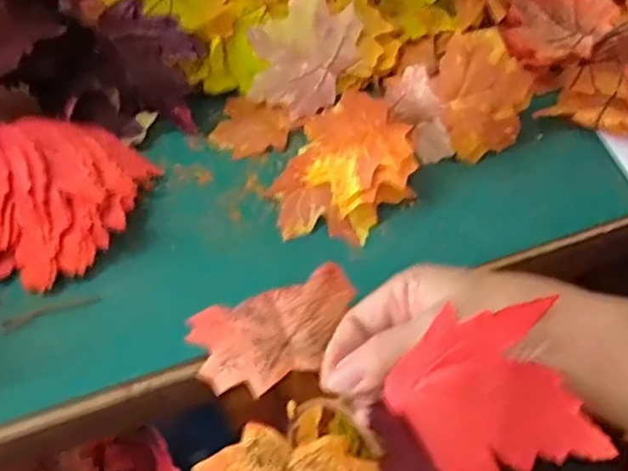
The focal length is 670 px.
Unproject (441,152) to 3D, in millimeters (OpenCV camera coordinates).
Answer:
(89, -59, 466)

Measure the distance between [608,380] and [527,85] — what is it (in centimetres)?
23.1

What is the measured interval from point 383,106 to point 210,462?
27.1 cm

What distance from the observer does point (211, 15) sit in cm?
49.4

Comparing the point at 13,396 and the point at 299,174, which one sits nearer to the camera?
the point at 13,396

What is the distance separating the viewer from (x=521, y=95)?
0.452 m

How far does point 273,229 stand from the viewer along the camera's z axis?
17.48 inches

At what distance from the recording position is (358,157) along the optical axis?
1.445 feet

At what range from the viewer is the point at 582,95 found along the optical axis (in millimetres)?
479

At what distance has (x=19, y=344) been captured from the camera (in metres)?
0.404

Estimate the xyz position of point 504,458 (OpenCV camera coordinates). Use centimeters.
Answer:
(8.3, 9.8, 28.9)

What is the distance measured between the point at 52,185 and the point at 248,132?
14.3 centimetres

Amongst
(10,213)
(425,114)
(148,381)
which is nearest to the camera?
(148,381)

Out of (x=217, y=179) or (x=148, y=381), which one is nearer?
(x=148, y=381)

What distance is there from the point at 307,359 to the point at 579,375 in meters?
0.128

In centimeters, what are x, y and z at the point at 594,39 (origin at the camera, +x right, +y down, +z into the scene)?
(20.9, -14.7, 49.2)

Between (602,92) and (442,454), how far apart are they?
12.82 inches

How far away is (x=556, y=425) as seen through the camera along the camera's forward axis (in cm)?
29.5

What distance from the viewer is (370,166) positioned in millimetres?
434

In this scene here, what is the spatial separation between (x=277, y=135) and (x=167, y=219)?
0.329 feet

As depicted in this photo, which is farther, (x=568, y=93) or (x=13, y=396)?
(x=568, y=93)

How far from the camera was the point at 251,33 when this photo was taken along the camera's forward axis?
497 millimetres

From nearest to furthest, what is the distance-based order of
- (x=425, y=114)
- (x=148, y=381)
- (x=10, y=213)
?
(x=148, y=381) → (x=10, y=213) → (x=425, y=114)
